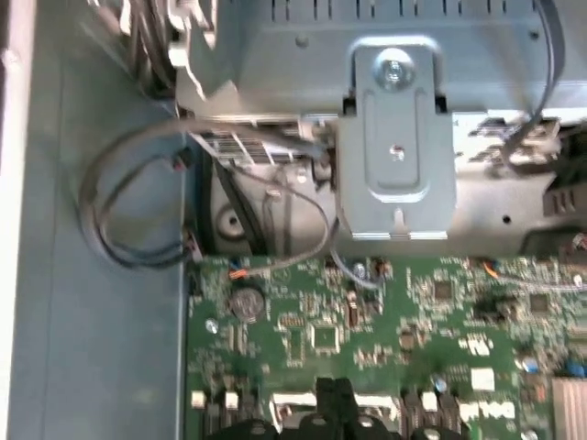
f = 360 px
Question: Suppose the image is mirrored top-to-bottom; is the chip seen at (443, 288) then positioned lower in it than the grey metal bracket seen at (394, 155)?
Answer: No.

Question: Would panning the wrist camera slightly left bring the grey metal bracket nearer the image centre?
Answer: No.

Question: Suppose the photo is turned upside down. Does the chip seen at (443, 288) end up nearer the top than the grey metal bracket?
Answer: Yes.

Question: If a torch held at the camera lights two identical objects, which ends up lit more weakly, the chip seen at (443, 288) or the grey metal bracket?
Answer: The chip.

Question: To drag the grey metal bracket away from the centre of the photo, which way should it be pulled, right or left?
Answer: Right.

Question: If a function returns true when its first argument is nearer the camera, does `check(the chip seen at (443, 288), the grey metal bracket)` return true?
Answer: No.

